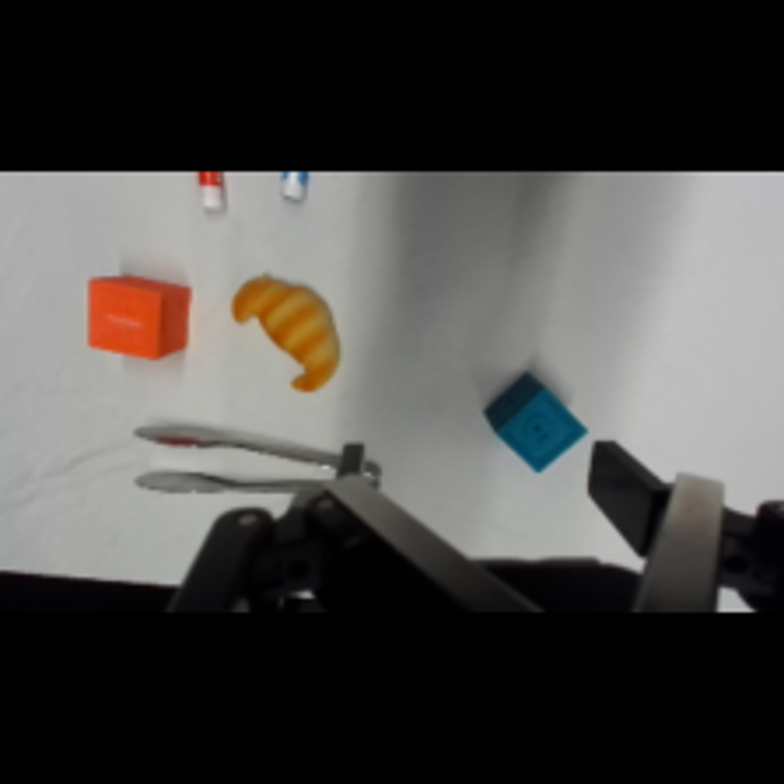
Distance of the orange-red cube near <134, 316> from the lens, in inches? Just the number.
13.0

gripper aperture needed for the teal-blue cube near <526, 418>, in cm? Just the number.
6.7

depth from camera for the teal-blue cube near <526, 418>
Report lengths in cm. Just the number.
34.8

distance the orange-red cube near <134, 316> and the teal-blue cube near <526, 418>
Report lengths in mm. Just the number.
322

